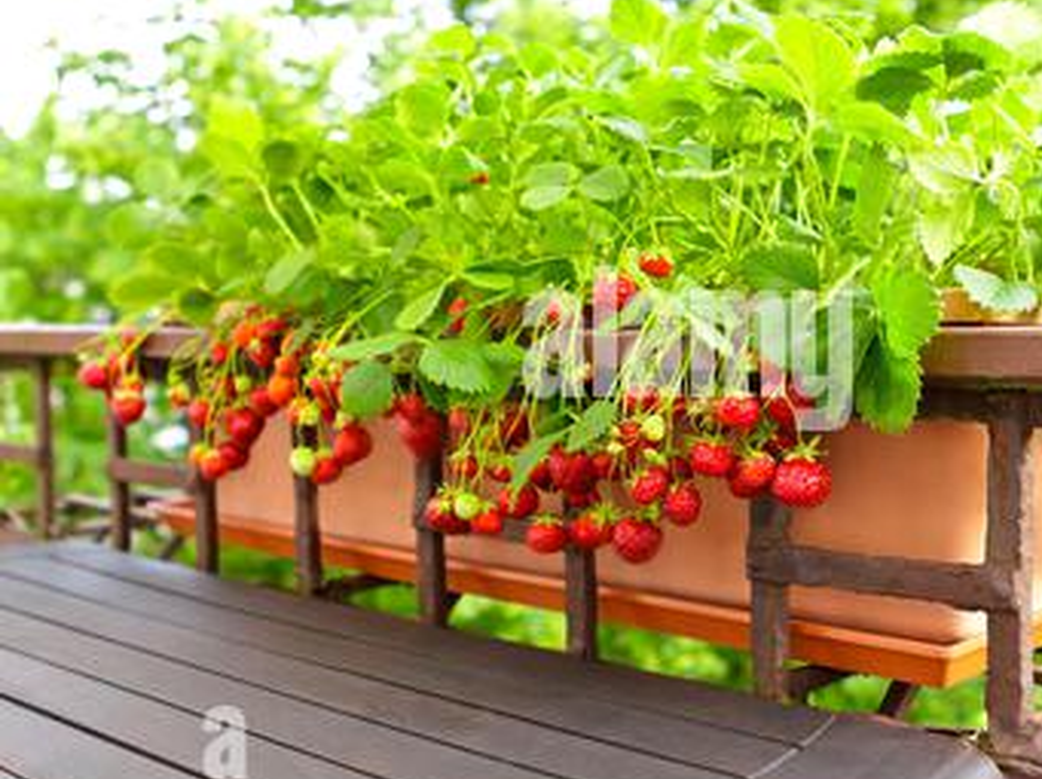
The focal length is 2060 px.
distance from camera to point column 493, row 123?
1.58 m.
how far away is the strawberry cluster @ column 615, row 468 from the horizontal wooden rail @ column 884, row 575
0.21 m.
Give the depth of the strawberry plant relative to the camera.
1.49 m.
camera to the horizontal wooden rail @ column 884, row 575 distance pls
1.45 m.
